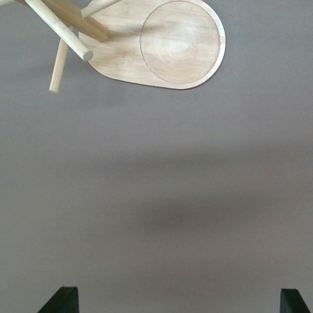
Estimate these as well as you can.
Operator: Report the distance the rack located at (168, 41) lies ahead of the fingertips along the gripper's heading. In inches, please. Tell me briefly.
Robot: 14.1 in forward.
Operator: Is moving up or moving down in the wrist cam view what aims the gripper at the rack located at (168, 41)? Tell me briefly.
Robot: The gripper should go up.
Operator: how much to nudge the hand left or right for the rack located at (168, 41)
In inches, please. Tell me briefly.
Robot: My estimate is 1.6 in to the left.
